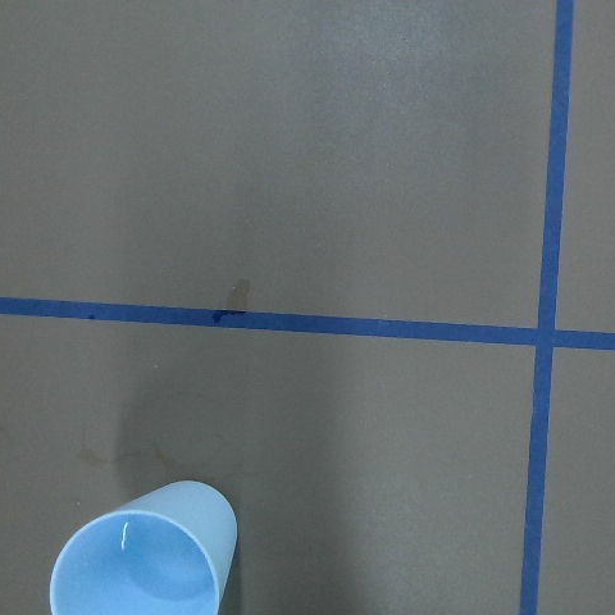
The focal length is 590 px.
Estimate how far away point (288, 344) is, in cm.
34.4
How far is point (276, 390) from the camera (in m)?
0.34
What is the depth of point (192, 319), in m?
0.34
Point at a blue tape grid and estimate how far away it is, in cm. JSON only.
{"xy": [545, 338], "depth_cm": 34.0}
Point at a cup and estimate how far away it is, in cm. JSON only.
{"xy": [155, 556], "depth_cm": 33.4}
